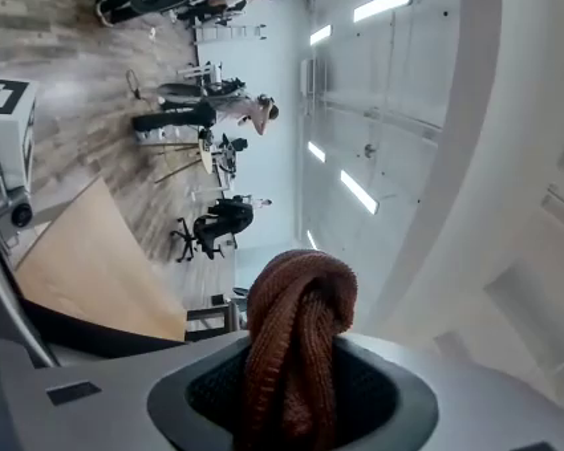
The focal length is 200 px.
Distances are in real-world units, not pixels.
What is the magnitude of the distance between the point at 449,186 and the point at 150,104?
3435 millimetres

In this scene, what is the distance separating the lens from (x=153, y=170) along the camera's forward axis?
7.782 feet

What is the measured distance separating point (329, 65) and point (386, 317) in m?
6.20

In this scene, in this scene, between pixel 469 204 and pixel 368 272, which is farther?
pixel 368 272

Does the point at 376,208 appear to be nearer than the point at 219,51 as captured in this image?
Yes

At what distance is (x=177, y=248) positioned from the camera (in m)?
2.79

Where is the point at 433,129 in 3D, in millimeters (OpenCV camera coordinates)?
(1987, -1306, 2134)

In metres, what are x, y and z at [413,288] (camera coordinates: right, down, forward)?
(0.930, 0.446, 1.226)

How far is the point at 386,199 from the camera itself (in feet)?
12.42

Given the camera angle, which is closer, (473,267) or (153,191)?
(473,267)

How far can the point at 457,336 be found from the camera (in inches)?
84.04

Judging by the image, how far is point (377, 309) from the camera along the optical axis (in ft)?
5.39

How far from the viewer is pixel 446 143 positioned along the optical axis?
77.3 centimetres

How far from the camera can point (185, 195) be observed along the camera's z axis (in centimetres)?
346.9

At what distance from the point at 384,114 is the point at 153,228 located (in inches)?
157.33

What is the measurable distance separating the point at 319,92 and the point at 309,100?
37.3 centimetres

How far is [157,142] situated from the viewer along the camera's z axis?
99.99 inches
